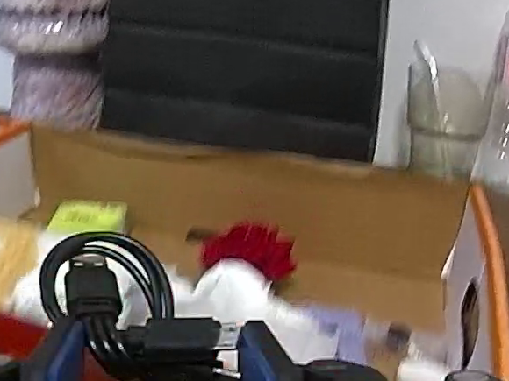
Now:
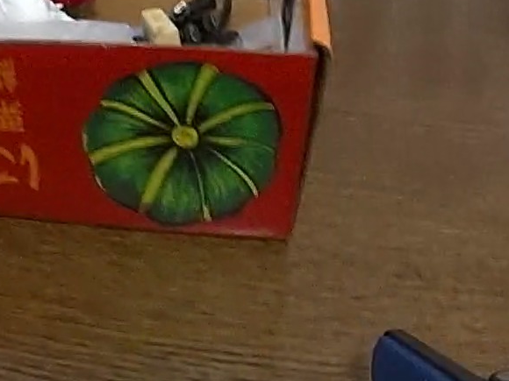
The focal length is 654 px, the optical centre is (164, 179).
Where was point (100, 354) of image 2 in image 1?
out of view
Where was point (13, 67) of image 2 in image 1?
out of view
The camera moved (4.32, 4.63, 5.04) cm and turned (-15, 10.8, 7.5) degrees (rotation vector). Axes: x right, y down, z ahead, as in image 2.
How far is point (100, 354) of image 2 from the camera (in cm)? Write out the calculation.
In image 1: out of view, so can't triangulate
Estimated depth ≈ 18.0 cm
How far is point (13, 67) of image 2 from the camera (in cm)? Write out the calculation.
In image 1: out of view, so can't triangulate
Estimated depth ≈ 18.4 cm
